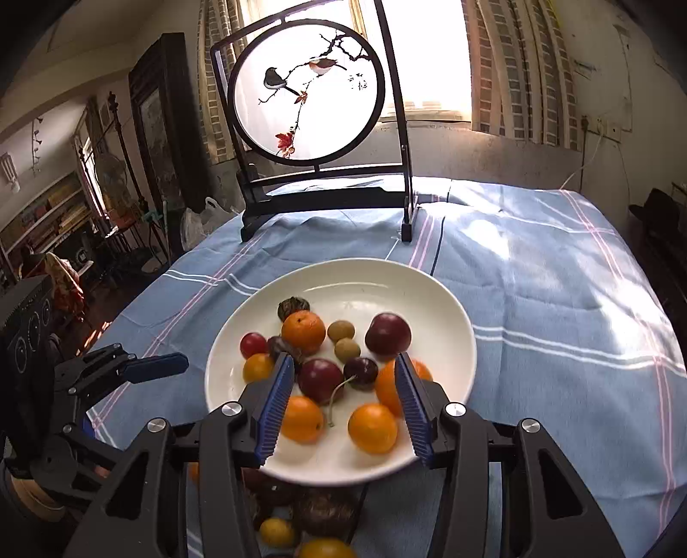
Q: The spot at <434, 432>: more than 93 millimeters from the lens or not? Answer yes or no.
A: No.
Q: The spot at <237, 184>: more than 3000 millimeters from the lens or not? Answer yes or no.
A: No.
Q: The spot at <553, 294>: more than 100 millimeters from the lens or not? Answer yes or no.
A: Yes.
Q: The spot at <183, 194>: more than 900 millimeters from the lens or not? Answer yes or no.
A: Yes.
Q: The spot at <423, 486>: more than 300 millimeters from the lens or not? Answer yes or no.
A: No.
